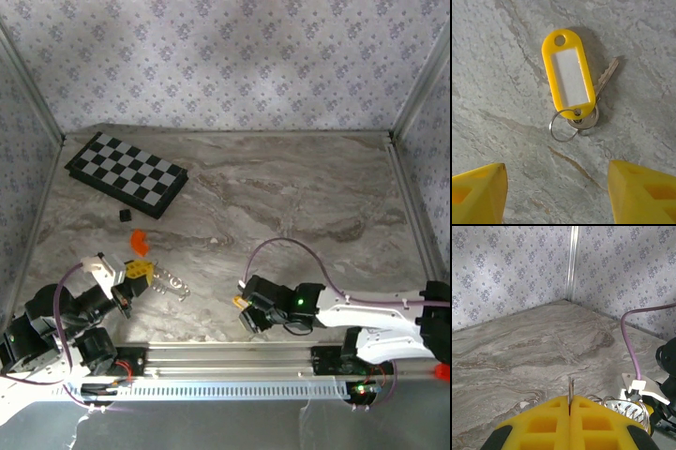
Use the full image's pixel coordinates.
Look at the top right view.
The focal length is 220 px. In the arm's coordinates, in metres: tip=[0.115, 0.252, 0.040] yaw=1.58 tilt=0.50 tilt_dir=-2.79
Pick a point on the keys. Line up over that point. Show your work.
Keys: pixel (568, 82)
Spot straight below the gripper: (566, 156)
Error right in the image ~ 0.002 m
Error up in the image ~ 0.040 m
Image right, in the arm's axes = (cos(yaw), sin(yaw)) = (cos(1.58), sin(1.58)) = (-0.009, 1.000)
Image up, in the arm's axes = (-sin(yaw), cos(yaw)) = (-1.000, -0.009)
Move = error right * image right + error up * image up = 0.002 * (-0.009, 1.000) + 0.040 * (-1.000, -0.009) = (-0.040, 0.002) m
New position = tip + move = (0.115, 0.252) + (-0.040, 0.002) = (0.075, 0.254) m
Distance to move = sqrt((-0.040)**2 + 0.002**2) = 0.040 m
Lined up to begin with (within 0.02 m)? 0.040 >= 0.02, so no
